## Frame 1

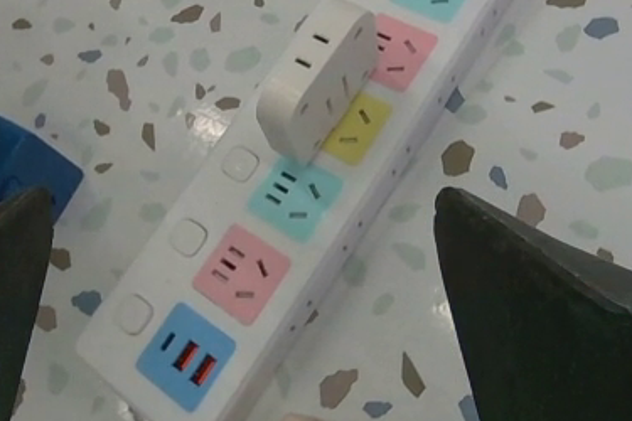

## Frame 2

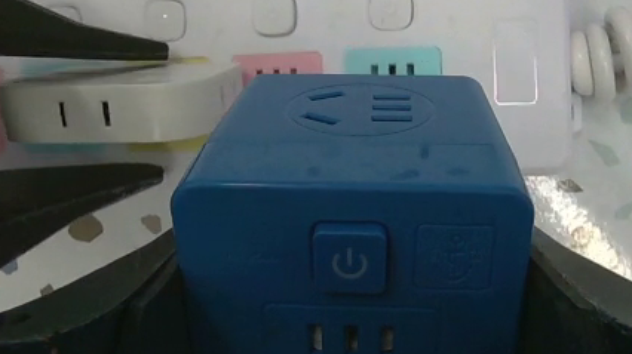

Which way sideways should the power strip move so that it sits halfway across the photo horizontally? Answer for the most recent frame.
left
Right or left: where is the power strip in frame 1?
left
